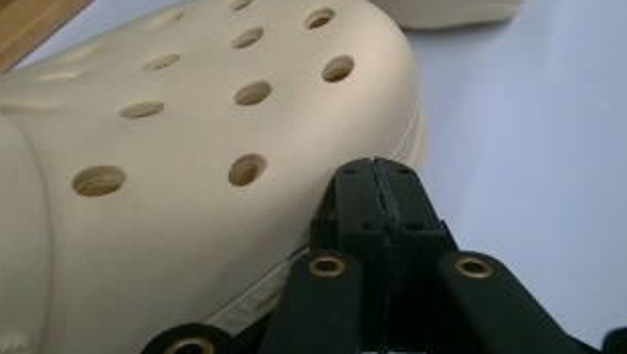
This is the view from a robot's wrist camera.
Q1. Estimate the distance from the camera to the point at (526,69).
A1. I'd estimate 19.8 cm.

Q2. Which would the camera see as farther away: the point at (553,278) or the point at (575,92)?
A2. the point at (575,92)

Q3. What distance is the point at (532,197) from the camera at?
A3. That's 16.4 cm.

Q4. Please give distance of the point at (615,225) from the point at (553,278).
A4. Approximately 3.6 cm.

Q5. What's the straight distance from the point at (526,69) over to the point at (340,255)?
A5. About 16.7 cm apart.

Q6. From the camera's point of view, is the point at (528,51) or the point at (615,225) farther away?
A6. I'd go with the point at (528,51).

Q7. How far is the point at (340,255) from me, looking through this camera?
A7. I'd estimate 7.6 cm.

